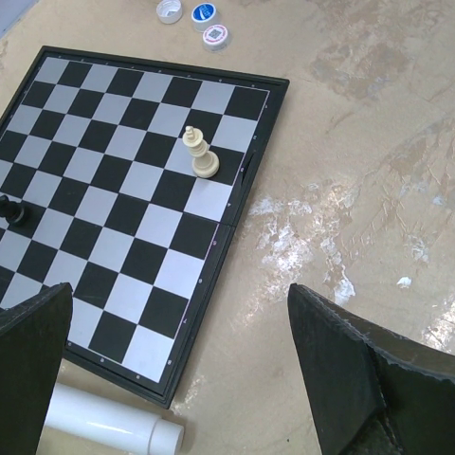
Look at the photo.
Operator: To approach the white tube from the side away from the white cap located at (217,37), do I come in from the left or right, in the camera view? Return JSON.
Robot: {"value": "left"}
Operator: Which direction in the picture, left or right, would the white tube travel if it were pushed directly toward the gripper? Return JSON.
Robot: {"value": "right"}
